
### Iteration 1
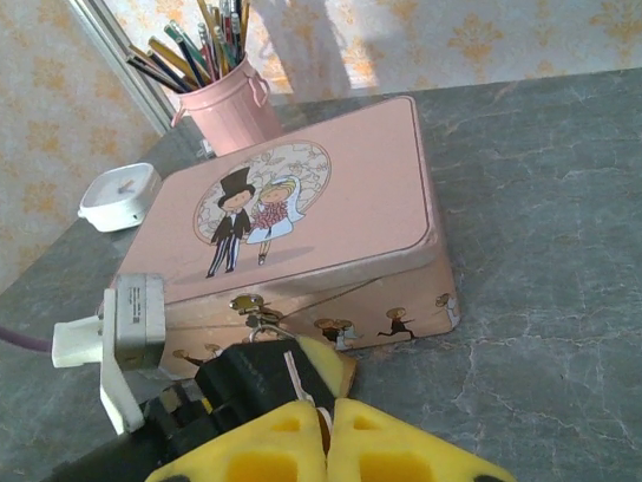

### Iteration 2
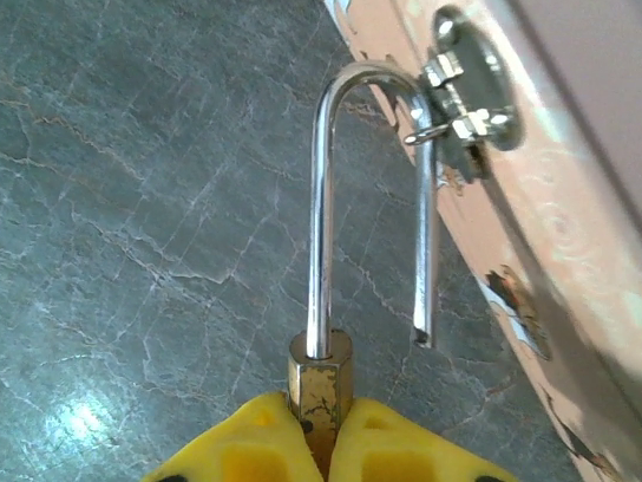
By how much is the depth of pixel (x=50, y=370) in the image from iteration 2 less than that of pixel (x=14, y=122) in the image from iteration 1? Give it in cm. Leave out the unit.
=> 53.2
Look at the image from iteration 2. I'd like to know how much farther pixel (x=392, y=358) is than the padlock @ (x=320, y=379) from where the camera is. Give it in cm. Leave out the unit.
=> 5.9
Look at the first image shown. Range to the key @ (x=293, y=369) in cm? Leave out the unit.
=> 21.0
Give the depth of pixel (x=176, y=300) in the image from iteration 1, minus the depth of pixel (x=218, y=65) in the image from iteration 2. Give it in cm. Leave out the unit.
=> 15.3
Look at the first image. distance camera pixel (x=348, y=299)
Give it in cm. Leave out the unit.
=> 28.3
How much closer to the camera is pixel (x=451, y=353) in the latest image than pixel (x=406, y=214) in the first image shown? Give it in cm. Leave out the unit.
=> 13.5
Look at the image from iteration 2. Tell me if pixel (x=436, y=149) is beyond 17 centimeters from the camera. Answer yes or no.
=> no
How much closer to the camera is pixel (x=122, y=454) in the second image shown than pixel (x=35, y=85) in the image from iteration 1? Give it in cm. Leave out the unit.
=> 55.4
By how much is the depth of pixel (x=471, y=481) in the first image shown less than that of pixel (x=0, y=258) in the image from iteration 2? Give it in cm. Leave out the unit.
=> 8.8
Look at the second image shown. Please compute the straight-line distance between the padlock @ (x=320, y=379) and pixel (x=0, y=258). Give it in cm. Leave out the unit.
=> 12.6
